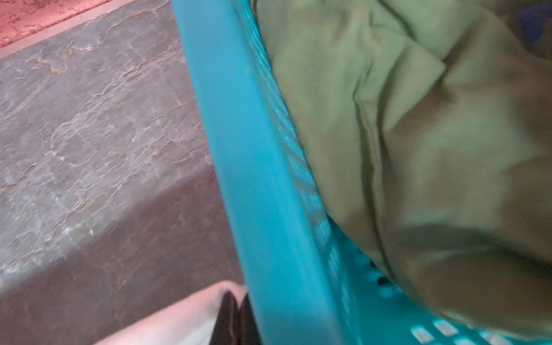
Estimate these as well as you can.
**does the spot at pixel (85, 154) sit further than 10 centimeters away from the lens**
Yes

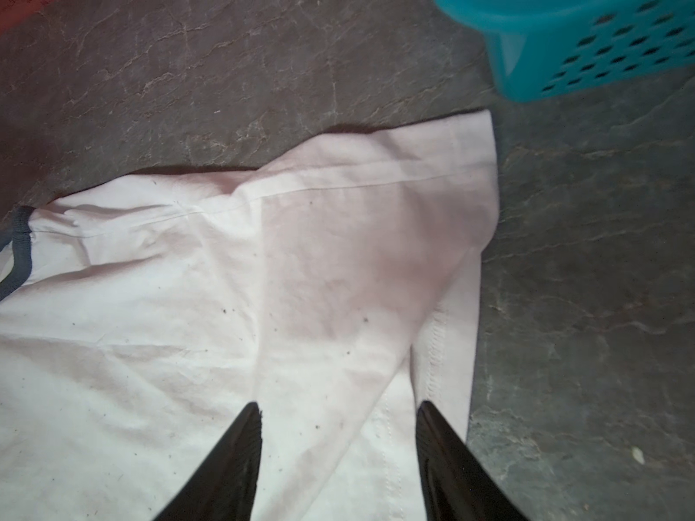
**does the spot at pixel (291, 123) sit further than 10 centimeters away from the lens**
Yes

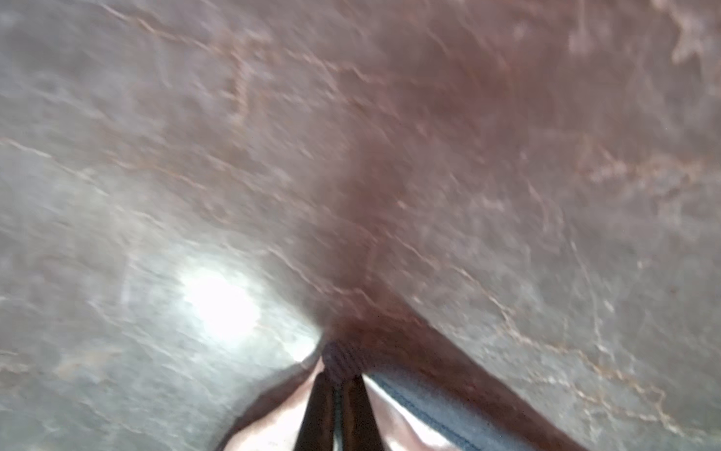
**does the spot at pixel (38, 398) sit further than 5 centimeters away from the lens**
Yes

